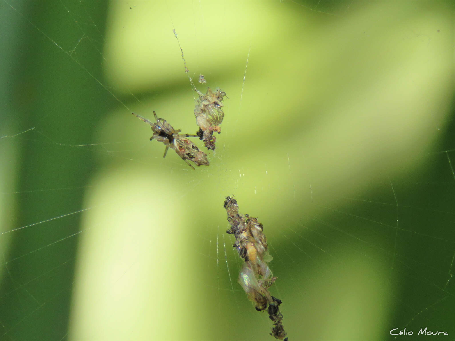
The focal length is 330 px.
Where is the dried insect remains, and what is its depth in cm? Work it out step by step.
Pixel: (255, 263)
Edges: (232, 198), (280, 338)
Size in the image = sqrt((280 - 232)**2 + (338 - 198)**2) = 148 px
Real size ~ 1.4 cm
Distance = focal length * real size / size in the image = 330 * 1.4 / 148 = 3.1 cm
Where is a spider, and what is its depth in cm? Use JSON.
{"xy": [175, 141], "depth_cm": 3.5}
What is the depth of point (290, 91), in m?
0.039
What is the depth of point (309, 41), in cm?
3.9
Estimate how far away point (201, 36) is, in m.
0.040
